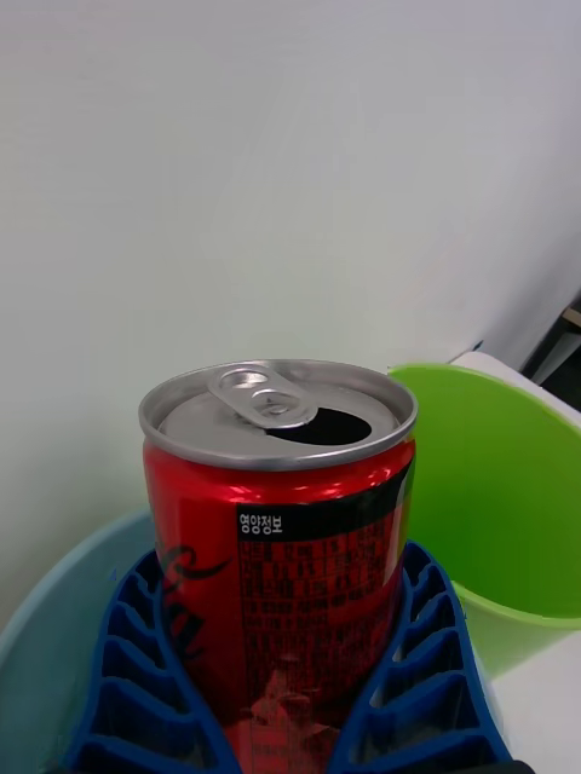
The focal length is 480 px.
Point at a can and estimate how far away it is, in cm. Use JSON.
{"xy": [283, 617], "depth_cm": 9.2}
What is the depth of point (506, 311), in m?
0.784
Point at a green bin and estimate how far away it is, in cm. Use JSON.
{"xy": [496, 487], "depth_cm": 33.2}
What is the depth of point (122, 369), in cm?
25.1
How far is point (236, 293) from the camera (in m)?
0.278
